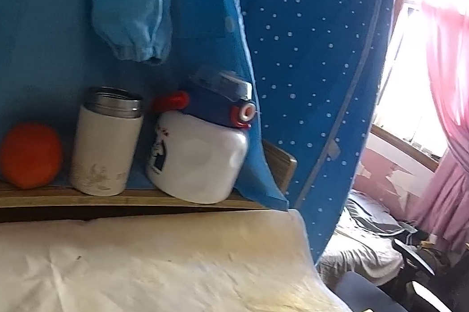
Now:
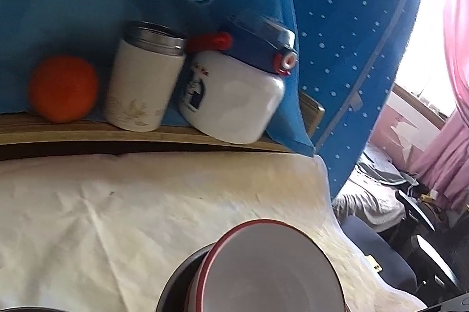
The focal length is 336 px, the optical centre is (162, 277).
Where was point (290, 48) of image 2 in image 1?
[247, 100]
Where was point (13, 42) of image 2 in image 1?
out of view
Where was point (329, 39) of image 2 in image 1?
[299, 88]
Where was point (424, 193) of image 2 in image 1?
[423, 239]
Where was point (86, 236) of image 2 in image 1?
[47, 298]
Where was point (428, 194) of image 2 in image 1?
[427, 240]
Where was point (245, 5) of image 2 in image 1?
[204, 61]
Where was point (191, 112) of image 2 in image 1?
[156, 174]
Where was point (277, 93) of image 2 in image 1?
[239, 147]
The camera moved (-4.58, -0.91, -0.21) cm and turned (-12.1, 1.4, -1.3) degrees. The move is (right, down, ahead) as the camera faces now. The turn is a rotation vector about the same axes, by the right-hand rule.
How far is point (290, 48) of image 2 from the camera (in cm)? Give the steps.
Match in image 1: (247, 100)
Lens distortion: too large to triangulate
Depth ≈ 27.4 cm
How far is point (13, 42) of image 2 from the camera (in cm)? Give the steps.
Match in image 1: out of view, so can't triangulate
Depth ≈ 24.3 cm
